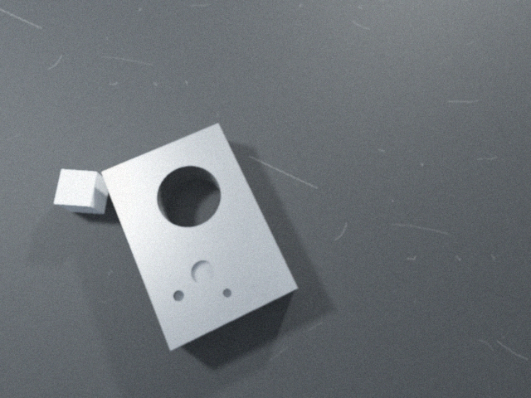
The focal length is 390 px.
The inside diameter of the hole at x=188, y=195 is 49 mm.
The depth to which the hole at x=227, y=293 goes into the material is 8 mm.
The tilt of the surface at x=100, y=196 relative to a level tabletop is 90 deg.
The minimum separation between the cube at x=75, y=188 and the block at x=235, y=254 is 6 mm.
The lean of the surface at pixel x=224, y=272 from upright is 90 deg.
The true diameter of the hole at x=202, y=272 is 17 mm.
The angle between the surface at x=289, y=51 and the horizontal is 0 deg.
